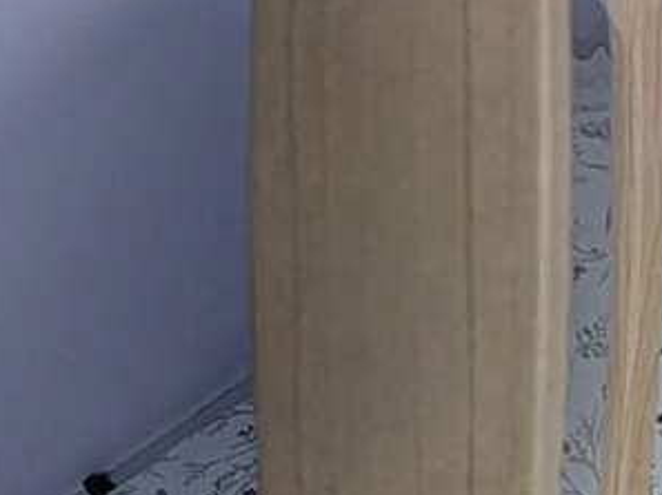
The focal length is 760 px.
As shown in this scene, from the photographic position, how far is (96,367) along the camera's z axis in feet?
1.990

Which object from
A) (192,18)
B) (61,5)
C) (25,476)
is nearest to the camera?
(61,5)

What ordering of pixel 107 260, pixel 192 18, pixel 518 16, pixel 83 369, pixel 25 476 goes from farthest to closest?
pixel 25 476
pixel 83 369
pixel 107 260
pixel 192 18
pixel 518 16

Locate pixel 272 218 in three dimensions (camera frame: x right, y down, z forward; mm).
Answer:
(-5, -3, 68)

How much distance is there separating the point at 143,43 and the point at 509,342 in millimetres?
444

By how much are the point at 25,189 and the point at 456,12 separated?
1.573 ft

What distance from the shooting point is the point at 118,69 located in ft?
1.531

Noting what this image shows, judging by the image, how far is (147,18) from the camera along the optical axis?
1.489 ft

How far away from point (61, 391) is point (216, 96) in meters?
0.288

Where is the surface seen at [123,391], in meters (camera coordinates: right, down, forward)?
(-0.181, 0.126, 0.636)

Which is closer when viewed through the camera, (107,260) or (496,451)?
(496,451)

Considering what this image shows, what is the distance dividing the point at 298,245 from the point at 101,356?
0.573m

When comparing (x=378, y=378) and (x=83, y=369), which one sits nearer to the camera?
(x=378, y=378)

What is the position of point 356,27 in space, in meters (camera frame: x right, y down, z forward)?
(0.002, -0.019, 0.063)

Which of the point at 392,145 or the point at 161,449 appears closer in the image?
the point at 392,145

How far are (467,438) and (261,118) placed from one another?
0.034m

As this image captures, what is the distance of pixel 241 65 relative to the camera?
50.1 cm

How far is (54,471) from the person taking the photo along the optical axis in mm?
660

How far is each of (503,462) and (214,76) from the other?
46.3cm

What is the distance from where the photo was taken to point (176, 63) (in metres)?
0.480

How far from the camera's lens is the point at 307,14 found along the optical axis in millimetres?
64

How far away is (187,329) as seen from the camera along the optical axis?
0.623 meters

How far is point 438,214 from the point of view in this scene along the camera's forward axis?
64 mm
